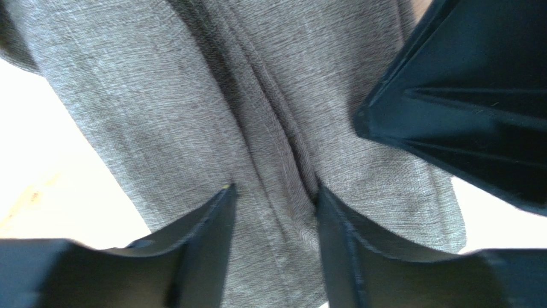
the fabric seen at column 211, row 89 less than 30 millimeters from the end effector fingertips
(yes/no)
=> No
